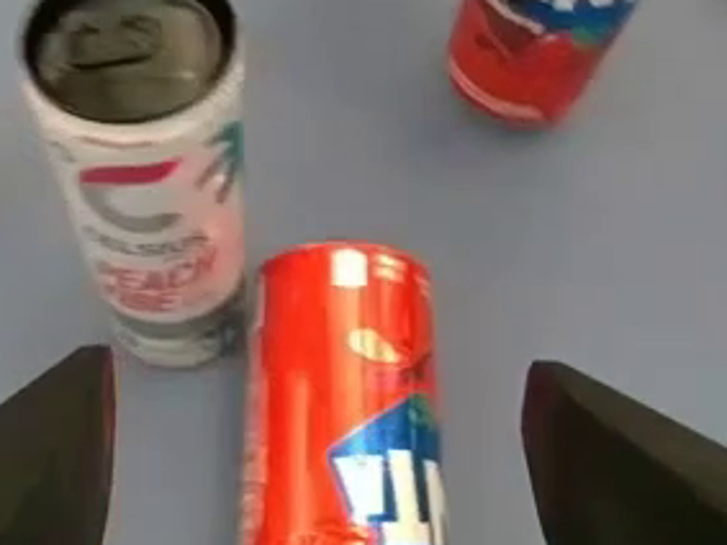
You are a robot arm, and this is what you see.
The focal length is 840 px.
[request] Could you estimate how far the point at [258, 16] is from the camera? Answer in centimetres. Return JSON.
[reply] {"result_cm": 41.9}
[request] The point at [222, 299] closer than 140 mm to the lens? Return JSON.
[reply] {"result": false}
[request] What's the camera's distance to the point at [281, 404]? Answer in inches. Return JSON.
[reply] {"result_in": 10.4}
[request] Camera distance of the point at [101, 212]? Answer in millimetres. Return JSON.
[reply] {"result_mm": 222}
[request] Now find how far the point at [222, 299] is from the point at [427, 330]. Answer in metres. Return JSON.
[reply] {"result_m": 0.071}
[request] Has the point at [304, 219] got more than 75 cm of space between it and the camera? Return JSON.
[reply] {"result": false}
